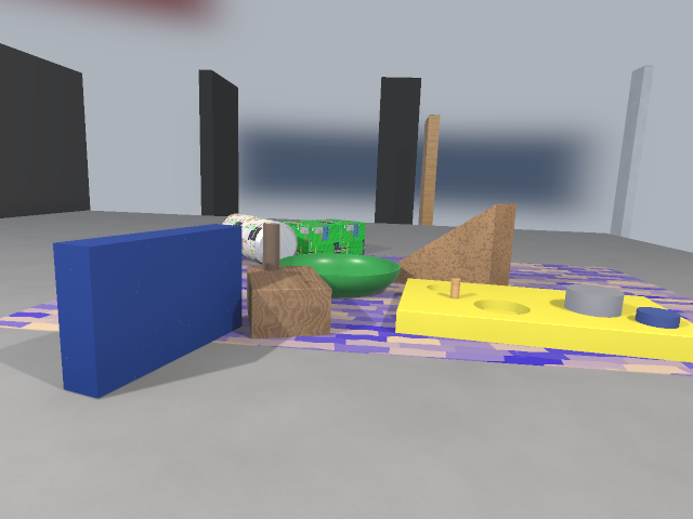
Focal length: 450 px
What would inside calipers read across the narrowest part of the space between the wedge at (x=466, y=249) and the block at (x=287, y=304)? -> 127 millimetres
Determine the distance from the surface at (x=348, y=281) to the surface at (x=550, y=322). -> 158 millimetres
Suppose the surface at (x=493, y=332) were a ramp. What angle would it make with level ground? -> 90 deg
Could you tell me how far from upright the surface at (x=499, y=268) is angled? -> 0 deg
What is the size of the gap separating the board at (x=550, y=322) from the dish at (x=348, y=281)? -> 10 millimetres
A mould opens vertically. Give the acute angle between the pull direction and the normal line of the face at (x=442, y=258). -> 90 deg
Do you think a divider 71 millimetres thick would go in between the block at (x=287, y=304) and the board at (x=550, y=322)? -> no
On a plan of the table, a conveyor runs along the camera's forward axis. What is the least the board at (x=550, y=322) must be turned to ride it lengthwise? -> 79 deg
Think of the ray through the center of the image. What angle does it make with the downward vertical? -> 80 deg
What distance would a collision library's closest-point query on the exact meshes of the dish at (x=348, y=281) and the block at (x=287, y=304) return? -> 8 millimetres
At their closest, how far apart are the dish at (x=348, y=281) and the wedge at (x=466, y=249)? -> 10 millimetres
